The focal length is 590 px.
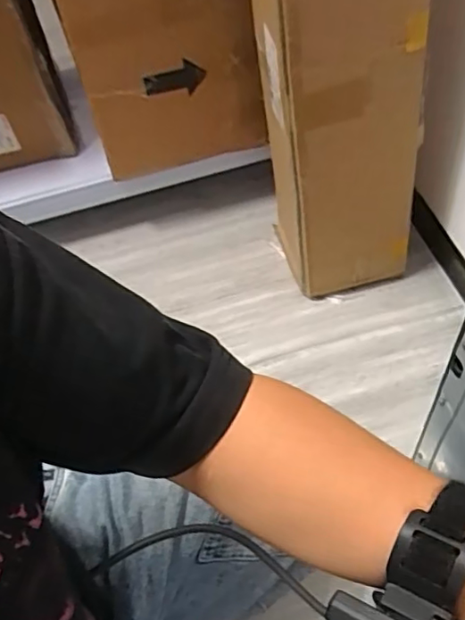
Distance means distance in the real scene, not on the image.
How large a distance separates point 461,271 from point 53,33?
107.0cm

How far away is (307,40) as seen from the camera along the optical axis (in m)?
0.81

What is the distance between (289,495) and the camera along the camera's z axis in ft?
0.95

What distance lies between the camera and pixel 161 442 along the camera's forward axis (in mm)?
306

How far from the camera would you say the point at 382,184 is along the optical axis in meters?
1.01

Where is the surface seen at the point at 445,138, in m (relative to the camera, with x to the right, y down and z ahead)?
(0.596, -0.448, 1.684)

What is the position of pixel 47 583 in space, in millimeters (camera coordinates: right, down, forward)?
(-94, 142, 290)

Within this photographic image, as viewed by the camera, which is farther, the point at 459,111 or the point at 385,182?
the point at 459,111

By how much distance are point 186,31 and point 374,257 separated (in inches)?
18.89

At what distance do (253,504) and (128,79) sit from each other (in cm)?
89.4

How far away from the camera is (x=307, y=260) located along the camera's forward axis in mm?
1067

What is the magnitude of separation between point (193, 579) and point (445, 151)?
1502mm

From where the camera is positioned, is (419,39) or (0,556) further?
(419,39)

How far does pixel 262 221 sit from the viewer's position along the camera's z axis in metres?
1.29

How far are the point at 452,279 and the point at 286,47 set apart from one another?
551mm

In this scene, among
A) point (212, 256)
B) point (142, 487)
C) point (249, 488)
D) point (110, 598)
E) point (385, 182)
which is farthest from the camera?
point (212, 256)

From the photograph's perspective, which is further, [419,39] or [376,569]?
[419,39]

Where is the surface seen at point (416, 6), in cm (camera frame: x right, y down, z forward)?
(24.2, -37.5, 81.8)

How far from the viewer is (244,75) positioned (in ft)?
3.60

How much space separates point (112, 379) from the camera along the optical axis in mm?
290

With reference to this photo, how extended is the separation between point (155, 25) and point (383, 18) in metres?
0.38

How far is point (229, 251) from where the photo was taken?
126.9 centimetres

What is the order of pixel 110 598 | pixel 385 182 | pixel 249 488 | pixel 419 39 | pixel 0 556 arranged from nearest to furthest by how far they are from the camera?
pixel 0 556, pixel 249 488, pixel 110 598, pixel 419 39, pixel 385 182
